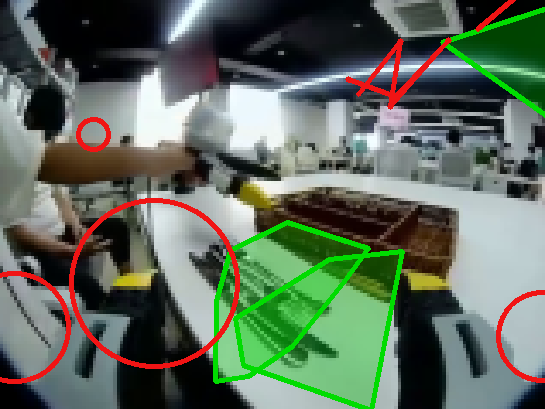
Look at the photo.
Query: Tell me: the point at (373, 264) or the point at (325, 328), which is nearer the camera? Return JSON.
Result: {"estimate": "point at (325, 328)"}
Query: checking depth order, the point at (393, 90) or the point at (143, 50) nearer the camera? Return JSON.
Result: {"estimate": "point at (143, 50)"}
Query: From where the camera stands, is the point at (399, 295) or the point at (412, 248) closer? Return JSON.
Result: {"estimate": "point at (399, 295)"}
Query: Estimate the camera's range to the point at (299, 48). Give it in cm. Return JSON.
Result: {"estimate_cm": 304.0}
